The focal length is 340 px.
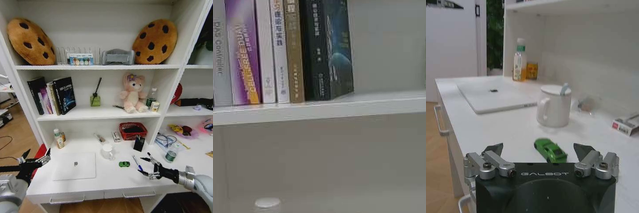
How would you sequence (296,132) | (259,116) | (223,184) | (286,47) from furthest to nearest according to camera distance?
(296,132) → (223,184) → (286,47) → (259,116)

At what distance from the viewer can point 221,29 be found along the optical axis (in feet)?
1.61

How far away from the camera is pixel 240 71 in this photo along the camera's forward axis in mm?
491

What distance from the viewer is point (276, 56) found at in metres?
0.48

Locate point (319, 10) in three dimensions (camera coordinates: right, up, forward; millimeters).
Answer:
(-3, 128, 482)

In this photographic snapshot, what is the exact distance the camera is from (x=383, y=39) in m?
0.68

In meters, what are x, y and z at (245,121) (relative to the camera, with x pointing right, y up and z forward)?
(-0.083, -0.017, 0.380)

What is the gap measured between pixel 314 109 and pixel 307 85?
0.227ft

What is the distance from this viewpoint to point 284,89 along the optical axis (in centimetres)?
48.3

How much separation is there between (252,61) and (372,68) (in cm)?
27.2

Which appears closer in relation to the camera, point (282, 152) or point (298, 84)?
point (298, 84)

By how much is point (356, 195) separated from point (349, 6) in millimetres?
368

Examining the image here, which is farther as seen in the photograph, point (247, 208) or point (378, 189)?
point (378, 189)

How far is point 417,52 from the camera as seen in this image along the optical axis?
69.1 centimetres

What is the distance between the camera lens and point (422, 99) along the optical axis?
452mm

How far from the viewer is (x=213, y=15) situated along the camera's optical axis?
0.49 metres

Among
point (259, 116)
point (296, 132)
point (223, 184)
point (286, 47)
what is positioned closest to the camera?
point (259, 116)

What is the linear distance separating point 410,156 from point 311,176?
0.20 m

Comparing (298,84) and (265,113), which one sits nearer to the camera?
(265,113)

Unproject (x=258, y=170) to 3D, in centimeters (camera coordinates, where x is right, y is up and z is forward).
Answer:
(-12.4, -13.0, 68.1)

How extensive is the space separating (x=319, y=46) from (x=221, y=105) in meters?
0.16

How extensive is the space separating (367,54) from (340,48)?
0.11 m

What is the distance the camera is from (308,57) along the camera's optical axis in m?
0.49
